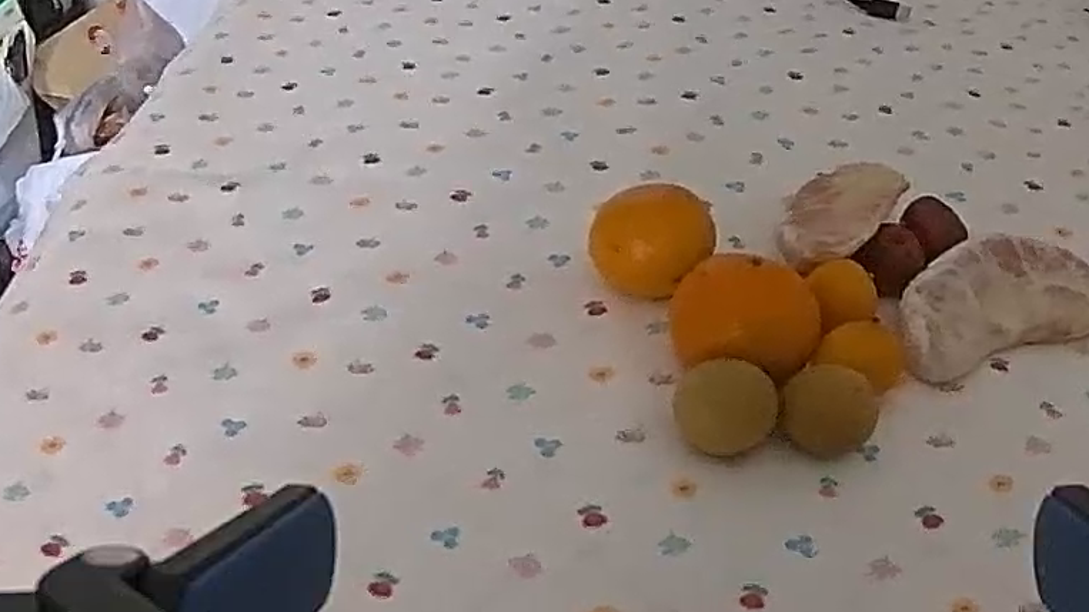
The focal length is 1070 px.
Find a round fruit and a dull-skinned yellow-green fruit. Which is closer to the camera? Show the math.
Round fruit: at (648, 233), depth ≈ 32.6 cm
Dull-skinned yellow-green fruit: at (831, 407), depth ≈ 28.3 cm
Depths: 28.3 < 32.6
Closer to the camera: dull-skinned yellow-green fruit
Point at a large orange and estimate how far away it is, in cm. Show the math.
Pixel: (752, 310)
Edges: (672, 301), (819, 328)
Apparent size = √((819 - 672)² + (328 - 301)²) = 149 px
Real size ≈ 4.2 cm
Distance = focal length × real size / apparent size = 1070 × 4.2 / 149 = 30.2 cm
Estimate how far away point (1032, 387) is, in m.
0.320
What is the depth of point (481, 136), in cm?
42.0
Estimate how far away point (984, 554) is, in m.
0.262
